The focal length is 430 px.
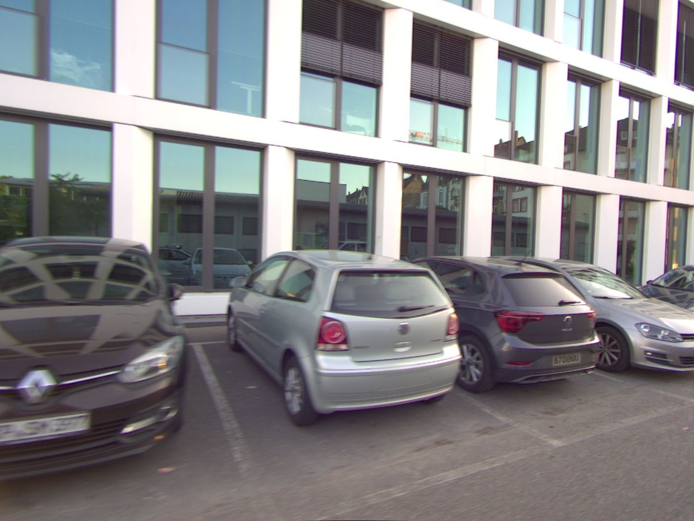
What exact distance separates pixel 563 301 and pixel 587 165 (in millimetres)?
11087

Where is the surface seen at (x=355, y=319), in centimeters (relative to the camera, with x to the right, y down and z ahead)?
(7, 46, 348)

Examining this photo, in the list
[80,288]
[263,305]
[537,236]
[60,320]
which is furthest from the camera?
[537,236]

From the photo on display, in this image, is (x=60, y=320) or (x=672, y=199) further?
(x=672, y=199)

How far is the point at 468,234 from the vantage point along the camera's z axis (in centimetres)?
1111

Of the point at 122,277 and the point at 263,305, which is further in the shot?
the point at 122,277

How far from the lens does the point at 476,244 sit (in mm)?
11084

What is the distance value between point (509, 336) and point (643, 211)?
13664mm

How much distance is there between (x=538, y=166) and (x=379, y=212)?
17.5 ft

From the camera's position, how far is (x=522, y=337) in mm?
4463

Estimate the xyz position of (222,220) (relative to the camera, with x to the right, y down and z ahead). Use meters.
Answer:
(-7.23, -2.21, 25.00)

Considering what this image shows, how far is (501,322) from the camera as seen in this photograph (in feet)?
14.7

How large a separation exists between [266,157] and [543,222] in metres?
8.23

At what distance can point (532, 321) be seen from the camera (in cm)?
445

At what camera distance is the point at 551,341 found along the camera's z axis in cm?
453

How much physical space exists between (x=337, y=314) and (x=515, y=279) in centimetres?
232

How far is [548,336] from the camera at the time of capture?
14.9ft

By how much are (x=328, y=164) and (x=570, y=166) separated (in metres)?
8.09

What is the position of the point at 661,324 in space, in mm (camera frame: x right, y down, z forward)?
(4222, 832, 5624)

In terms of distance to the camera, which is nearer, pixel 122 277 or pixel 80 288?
pixel 122 277

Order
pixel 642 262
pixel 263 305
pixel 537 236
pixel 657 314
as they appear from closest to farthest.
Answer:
pixel 263 305 → pixel 657 314 → pixel 537 236 → pixel 642 262

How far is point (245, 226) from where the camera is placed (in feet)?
83.3

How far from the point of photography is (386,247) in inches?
388
